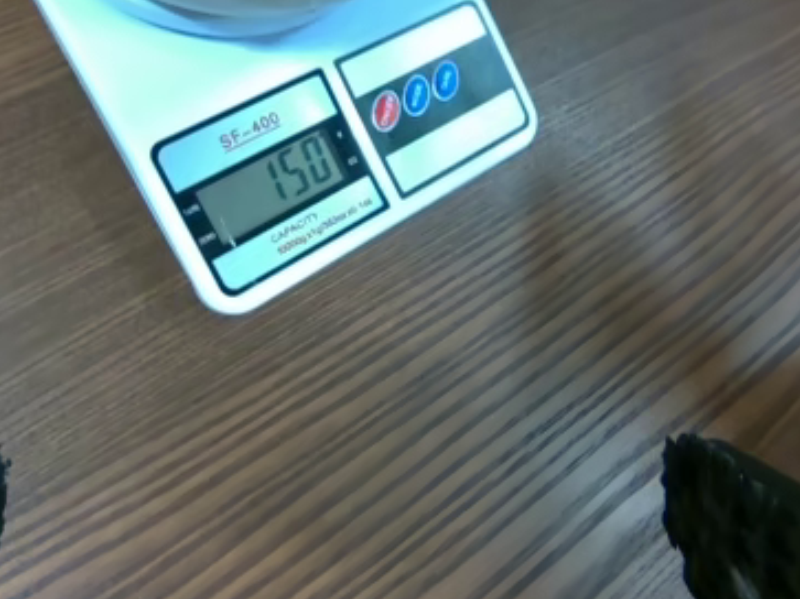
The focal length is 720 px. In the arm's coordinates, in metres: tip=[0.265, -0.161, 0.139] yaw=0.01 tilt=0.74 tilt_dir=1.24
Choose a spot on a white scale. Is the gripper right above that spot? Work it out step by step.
White scale: at (298, 135)
Going straight down, the gripper lands at: (210, 415)
Error right in the picture: about 0.023 m
Error up in the picture: about 0.094 m
Picture right, in the arm's axes = (cos(yaw), sin(yaw)) = (cos(0.01), sin(0.01)) = (1.000, 0.010)
Picture up, in the arm's axes = (-sin(yaw), cos(yaw)) = (-0.010, 1.000)
Move = error right * picture right + error up * picture up = 0.023 * (1.000, 0.010) + 0.094 * (-0.010, 1.000) = (0.022, 0.094) m
New position = tip + move = (0.265, -0.161) + (0.022, 0.094) = (0.287, -0.067) m
Length of the move = sqrt(0.022^2 + 0.094^2) = 0.097 m
Lined up (within 0.02 m)? 0.097 >= 0.02, so no
